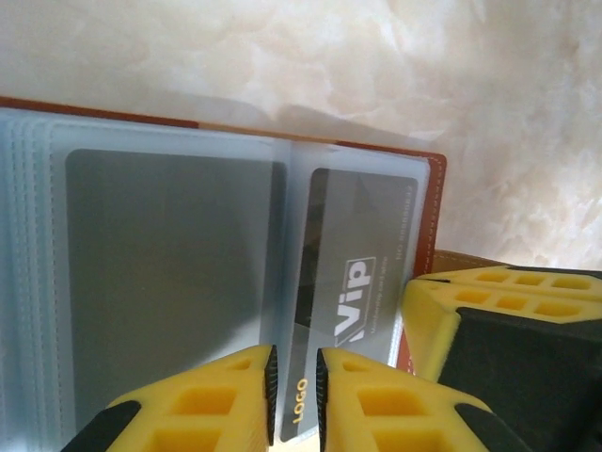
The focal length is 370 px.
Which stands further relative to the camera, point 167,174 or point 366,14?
point 366,14

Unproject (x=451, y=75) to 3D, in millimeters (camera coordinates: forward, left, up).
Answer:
(150, -64, 62)

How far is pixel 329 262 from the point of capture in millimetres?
112

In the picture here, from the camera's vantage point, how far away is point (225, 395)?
2.77 inches

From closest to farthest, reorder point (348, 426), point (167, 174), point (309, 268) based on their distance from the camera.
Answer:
1. point (348, 426)
2. point (167, 174)
3. point (309, 268)

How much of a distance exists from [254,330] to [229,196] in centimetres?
4.0

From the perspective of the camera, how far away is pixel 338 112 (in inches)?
4.90

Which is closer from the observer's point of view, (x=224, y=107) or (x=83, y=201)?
(x=83, y=201)

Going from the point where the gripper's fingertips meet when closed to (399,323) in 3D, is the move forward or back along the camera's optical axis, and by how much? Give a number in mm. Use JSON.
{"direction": "forward", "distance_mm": 54}

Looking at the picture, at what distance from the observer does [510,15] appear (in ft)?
0.530

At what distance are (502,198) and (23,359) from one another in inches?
7.97

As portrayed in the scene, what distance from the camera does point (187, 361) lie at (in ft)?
0.318

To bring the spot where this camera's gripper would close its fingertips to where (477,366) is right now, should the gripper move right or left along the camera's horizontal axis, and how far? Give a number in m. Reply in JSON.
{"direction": "right", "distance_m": 0.051}

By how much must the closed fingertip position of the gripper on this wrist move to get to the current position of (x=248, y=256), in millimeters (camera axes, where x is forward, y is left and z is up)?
(8, 13, 27)

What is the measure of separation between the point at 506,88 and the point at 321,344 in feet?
0.481

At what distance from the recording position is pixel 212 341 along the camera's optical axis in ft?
0.329

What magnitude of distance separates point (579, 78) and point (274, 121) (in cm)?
19.6

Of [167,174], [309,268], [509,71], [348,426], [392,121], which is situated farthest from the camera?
[509,71]

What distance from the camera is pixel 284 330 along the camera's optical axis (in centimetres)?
11.1

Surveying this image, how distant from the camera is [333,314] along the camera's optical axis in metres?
0.119

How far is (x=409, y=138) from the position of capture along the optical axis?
14.4 centimetres

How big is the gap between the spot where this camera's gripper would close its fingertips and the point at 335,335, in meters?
0.031

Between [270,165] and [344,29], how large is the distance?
5.6cm

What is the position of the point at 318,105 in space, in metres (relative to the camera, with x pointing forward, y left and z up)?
(0.120, -0.008, 0.040)

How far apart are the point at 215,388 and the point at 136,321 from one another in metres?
0.029

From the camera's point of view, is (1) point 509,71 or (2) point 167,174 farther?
(1) point 509,71

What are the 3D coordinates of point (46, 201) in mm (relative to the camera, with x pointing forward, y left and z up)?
(73, 49, 6)
